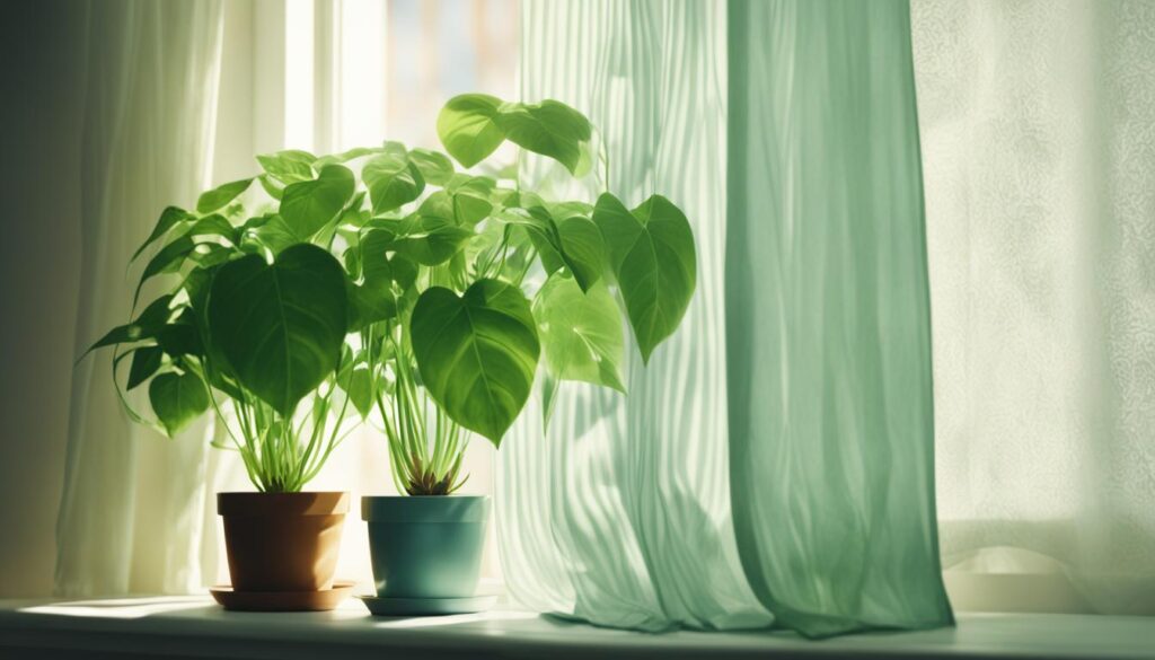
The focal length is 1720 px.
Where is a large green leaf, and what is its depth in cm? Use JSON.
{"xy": [280, 323], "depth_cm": 149.1}
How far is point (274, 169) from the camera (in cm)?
167.4
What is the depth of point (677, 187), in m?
1.57
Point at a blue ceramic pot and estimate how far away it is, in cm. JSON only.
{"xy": [426, 545], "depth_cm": 159.0}
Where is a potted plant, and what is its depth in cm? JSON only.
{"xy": [488, 320], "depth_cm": 149.5}
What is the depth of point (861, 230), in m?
1.50
